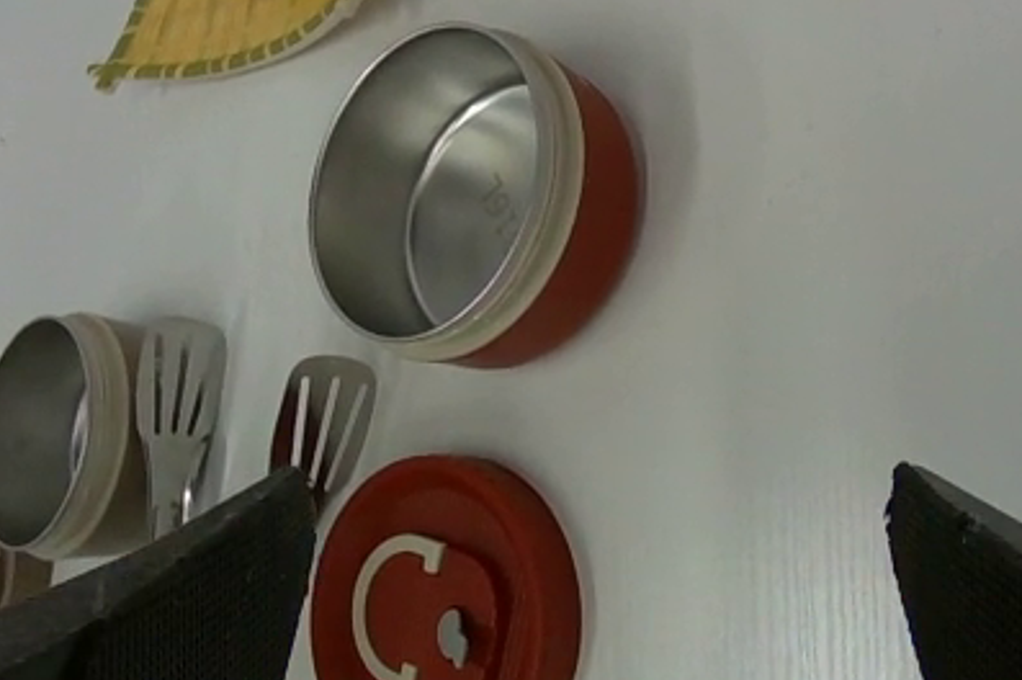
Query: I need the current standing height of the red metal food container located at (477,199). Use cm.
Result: 5.7 cm
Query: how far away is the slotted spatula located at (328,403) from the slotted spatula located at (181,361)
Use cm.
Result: 9.6 cm
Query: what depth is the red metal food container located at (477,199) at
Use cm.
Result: 38.1 cm
